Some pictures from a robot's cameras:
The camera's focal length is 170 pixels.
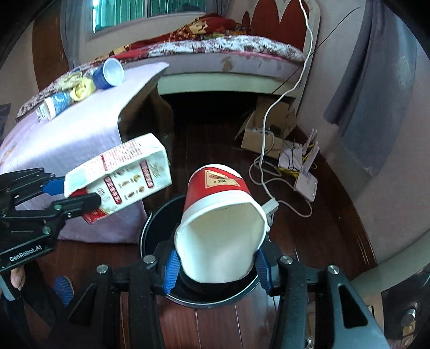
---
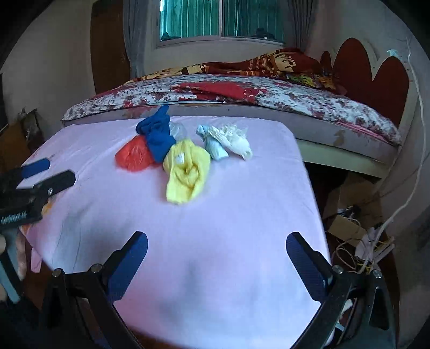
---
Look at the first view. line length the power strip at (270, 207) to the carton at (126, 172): 49 cm
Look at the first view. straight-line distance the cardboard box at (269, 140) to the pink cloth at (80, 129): 75 cm
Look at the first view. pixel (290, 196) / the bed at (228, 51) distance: 72 cm
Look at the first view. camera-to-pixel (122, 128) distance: 20 cm
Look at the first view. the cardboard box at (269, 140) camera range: 75 cm
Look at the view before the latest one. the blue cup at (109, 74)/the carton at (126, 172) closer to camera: The carton
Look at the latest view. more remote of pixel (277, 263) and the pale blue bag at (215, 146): The pale blue bag at (215, 146)
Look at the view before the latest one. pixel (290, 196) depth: 66 cm
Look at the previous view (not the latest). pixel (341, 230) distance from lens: 55 cm
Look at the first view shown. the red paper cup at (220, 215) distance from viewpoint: 9 cm
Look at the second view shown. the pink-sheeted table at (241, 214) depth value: 22 cm
